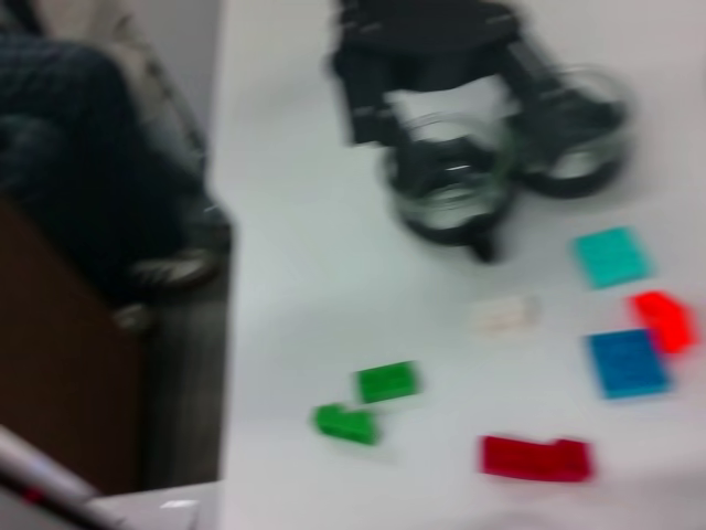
Looking at the point at x=109, y=226 and the point at x=575, y=187, the one further back is the point at x=109, y=226.
The camera is separated from the point at x=78, y=214 by 129 centimeters.
From the point at x=78, y=214 to the point at x=575, y=187 it is 112 centimeters.
The z-distance from the camera to the point at x=186, y=83 is 91 centimeters.
From the camera's viewpoint, the farther of the point at x=76, y=186 and the point at x=378, y=491 is the point at x=76, y=186.
From the viewpoint of this photo, the point at x=659, y=311 is 34 centimeters away.
